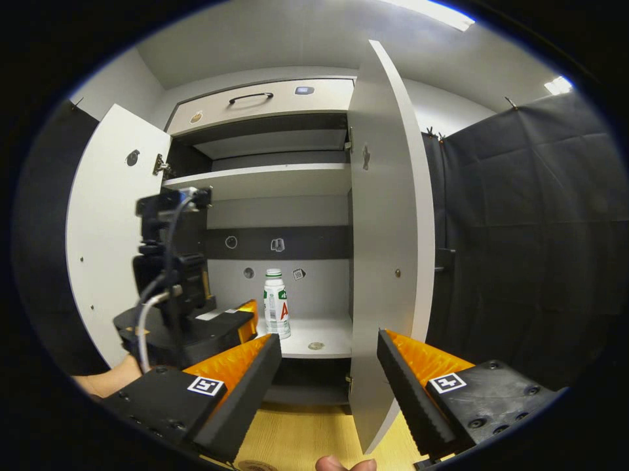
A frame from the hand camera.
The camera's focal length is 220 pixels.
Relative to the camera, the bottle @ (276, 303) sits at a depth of 0.48 metres.
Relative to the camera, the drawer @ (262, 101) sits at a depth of 0.41 metres.
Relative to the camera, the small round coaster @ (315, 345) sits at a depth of 0.44 metres.
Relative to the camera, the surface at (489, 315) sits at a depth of 0.67 metres.
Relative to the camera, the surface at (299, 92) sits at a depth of 0.41 metres.
